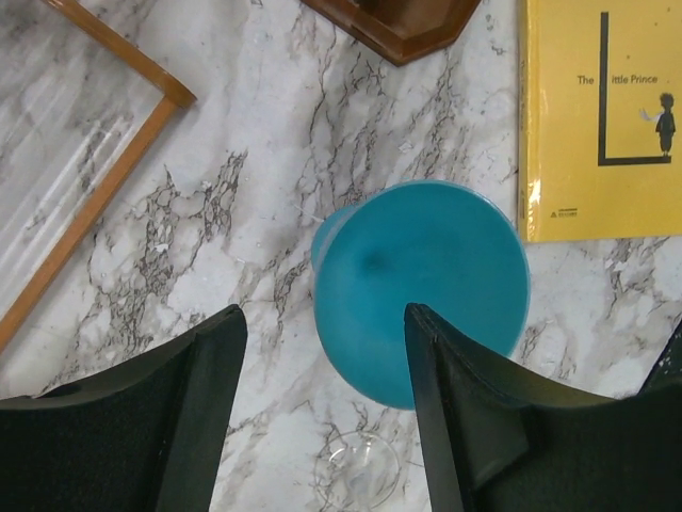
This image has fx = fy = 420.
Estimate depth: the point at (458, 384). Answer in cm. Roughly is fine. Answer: 9
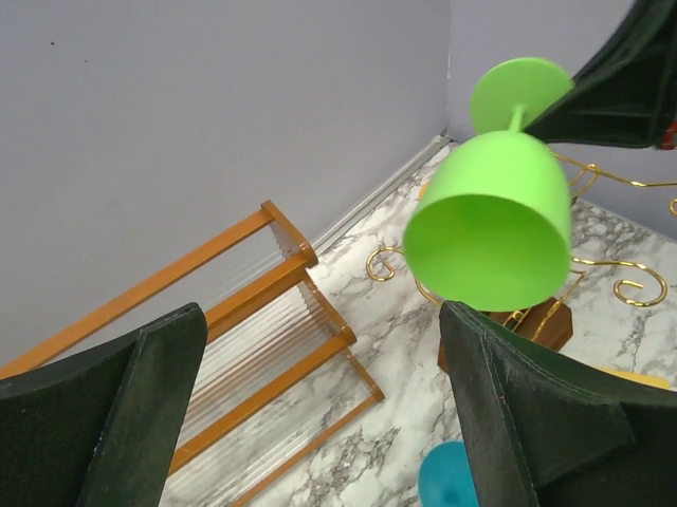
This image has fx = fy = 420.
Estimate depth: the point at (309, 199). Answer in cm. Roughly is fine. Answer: 78
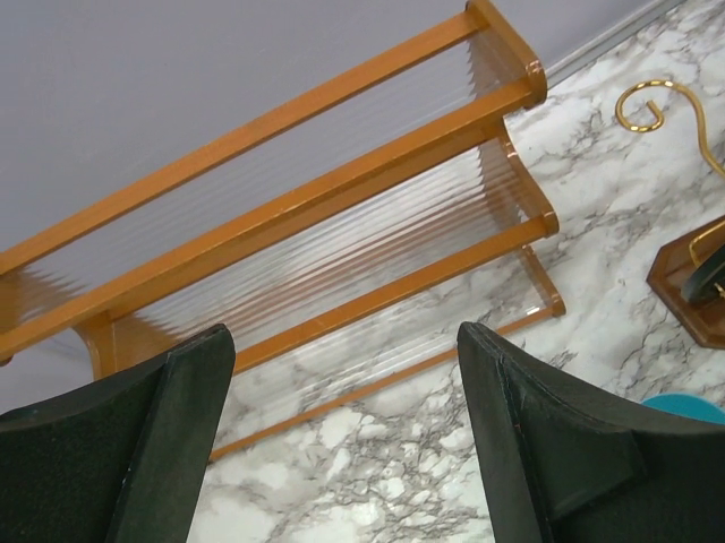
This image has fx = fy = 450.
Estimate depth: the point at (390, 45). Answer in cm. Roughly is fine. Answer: 51
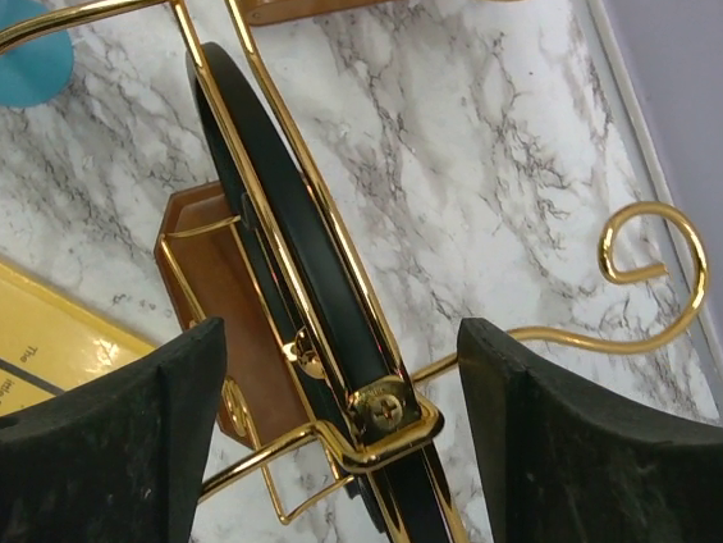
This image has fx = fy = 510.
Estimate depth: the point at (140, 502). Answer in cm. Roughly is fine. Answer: 9
